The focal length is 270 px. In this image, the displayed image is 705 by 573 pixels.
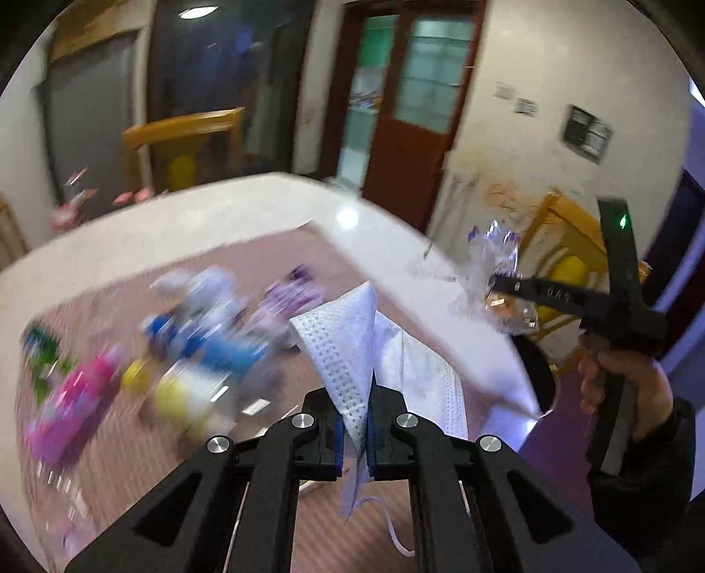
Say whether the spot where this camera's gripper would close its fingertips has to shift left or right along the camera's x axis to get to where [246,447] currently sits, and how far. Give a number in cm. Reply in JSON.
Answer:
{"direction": "left", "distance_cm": 3.3}

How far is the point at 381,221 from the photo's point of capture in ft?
1.86

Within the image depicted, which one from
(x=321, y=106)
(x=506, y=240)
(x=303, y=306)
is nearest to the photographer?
(x=506, y=240)

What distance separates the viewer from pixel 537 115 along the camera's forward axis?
960 millimetres

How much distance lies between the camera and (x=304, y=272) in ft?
1.19

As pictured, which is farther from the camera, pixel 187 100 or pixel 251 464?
pixel 187 100

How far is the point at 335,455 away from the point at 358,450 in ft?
0.07

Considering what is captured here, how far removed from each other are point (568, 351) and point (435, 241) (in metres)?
1.23

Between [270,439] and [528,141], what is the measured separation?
1.70m

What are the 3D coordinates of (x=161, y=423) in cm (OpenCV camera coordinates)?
(-18.8, 12.5, 20.0)

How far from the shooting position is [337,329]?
0.10 metres

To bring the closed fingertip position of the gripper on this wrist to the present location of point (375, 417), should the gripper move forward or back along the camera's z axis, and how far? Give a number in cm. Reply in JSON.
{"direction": "back", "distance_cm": 4.6}

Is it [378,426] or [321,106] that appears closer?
[378,426]

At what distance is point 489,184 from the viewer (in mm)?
1409

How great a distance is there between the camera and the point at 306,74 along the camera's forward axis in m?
1.94

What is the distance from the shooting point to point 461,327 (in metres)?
0.37

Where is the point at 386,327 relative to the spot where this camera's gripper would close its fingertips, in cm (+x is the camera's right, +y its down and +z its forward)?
(1.7, -2.1, 0.1)

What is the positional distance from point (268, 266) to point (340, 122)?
281.5cm

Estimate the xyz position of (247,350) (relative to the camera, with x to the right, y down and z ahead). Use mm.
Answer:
(-91, 46, 225)

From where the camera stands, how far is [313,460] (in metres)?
0.07

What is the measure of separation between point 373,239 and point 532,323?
0.34 metres

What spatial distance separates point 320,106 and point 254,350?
290.8 centimetres

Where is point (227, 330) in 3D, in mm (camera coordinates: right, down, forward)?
(-119, 32, 243)

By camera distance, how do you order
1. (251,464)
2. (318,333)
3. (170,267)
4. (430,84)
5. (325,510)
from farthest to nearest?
(430,84) > (170,267) > (325,510) > (318,333) > (251,464)

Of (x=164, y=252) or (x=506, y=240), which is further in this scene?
(x=164, y=252)

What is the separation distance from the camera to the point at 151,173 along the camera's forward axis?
623mm

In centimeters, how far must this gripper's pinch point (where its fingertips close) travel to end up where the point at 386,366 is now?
1.9
